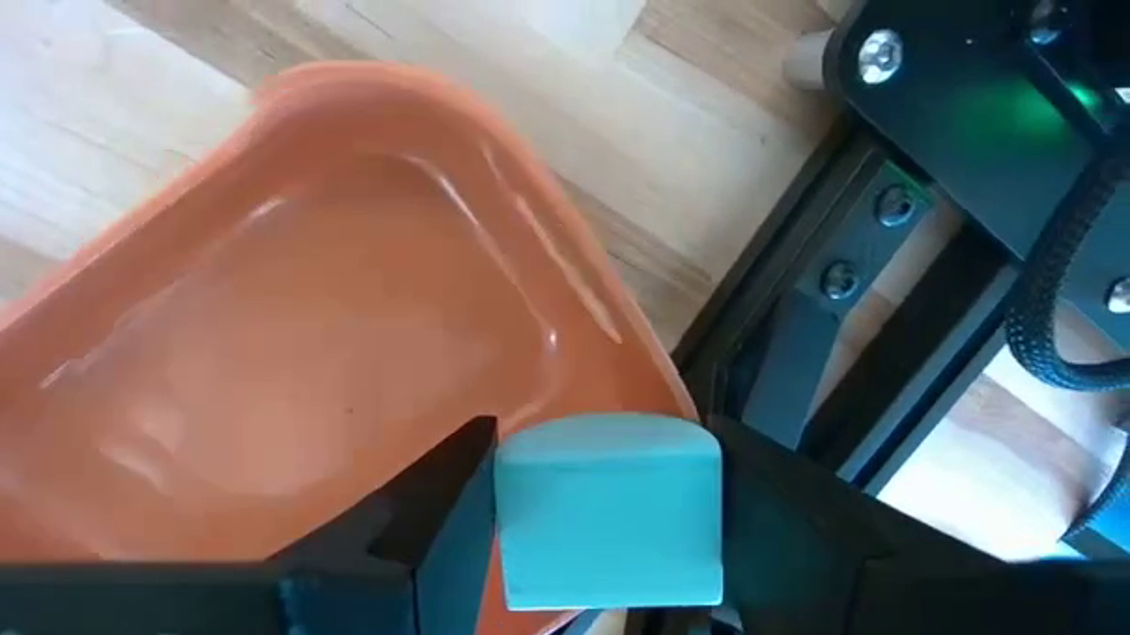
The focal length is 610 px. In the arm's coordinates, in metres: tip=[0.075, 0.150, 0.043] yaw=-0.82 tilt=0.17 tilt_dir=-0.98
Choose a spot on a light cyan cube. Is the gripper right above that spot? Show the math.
Light cyan cube: pixel (611, 490)
Spot straight below the gripper: (599, 446)
Error right in the picture ≈ -0.002 m
Error up in the picture ≈ 0.002 m
Picture right, in the arm's axes = (cos(yaw), sin(yaw)) = (cos(-0.82), sin(-0.82)) = (0.682, -0.731)
Picture up, in the arm's axes = (-sin(yaw), cos(yaw)) = (0.731, 0.682)
Move = error right · picture right + error up · picture up = -0.002 · (0.682, -0.731) + 0.002 · (0.731, 0.682) = (0.000, 0.003) m
Goal = tip + move = (0.075, 0.150) + (0.000, 0.003) = (0.075, 0.153) m
Length of the move = √(0.000² + 0.003²) = 0.003 m
Lined up (within 0.02 m)? 0.003 < 0.02, so yes
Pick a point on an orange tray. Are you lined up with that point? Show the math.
Orange tray: pixel (271, 355)
Spot straight below the gripper: (599, 446)
Error right in the picture ≈ -0.067 m
Error up in the picture ≈ 0.000 m
Picture right, in the arm's axes = (cos(yaw), sin(yaw)) = (cos(-0.82), sin(-0.82)) = (0.682, -0.731)
Picture up, in the arm's axes = (-sin(yaw), cos(yaw)) = (0.731, 0.682)
Move = error right · picture right + error up · picture up = -0.067 · (0.682, -0.731) + 0.000 · (0.731, 0.682) = (-0.046, 0.049) m
Goal = tip + move = (0.075, 0.150) + (-0.046, 0.049) = (0.029, 0.199) m
Length of the move = √((-0.046)² + 0.049²) = 0.067 m
Lined up (within 0.02 m)? 0.067 ≥ 0.02, so no
